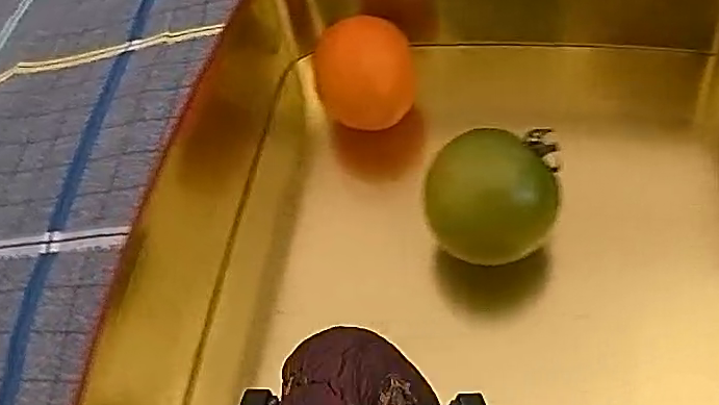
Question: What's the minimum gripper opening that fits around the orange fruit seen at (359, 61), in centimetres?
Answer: Approx. 3.1 cm.

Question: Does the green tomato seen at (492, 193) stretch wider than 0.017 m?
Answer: Yes.

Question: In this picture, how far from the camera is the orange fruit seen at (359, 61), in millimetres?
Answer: Approx. 191 mm.

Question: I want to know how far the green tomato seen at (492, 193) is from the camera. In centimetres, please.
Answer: Approx. 15.5 cm.

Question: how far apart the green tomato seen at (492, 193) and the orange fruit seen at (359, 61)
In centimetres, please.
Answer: Approx. 6.5 cm.

